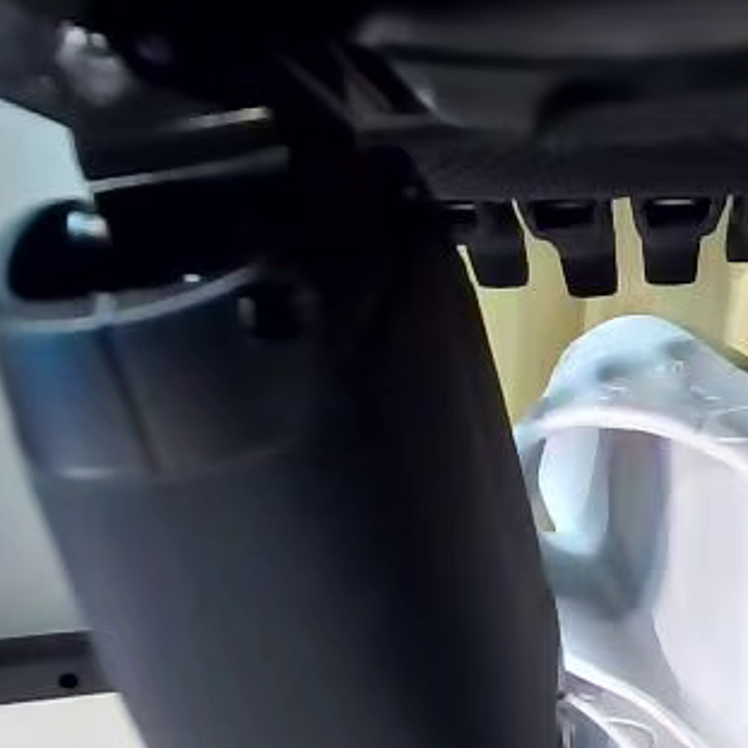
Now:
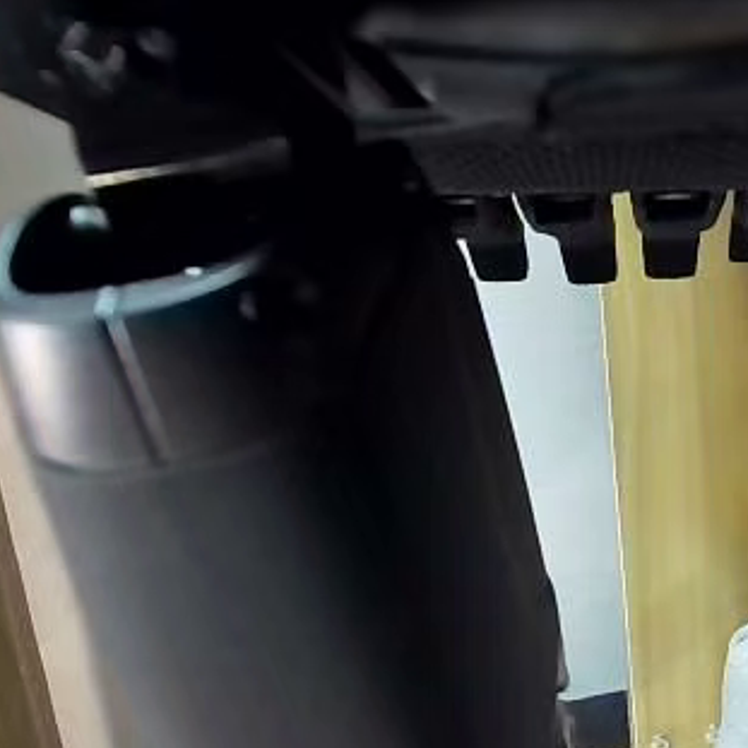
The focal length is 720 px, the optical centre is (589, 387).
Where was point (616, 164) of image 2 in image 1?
on the gripper
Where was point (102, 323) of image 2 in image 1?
on the gripper
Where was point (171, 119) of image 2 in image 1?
on the gripper
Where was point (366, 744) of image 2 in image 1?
on the gripper
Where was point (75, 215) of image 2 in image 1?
on the gripper
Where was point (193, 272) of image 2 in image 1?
on the gripper
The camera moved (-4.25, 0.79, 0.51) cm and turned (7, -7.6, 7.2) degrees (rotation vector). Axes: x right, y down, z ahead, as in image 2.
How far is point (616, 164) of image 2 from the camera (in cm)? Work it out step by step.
Match in image 1: it moves with the camera, so can't triangulate
Depth by eye: about 6.8 cm
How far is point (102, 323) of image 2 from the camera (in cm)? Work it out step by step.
Match in image 1: it moves with the camera, so can't triangulate
Depth by eye: about 4.7 cm
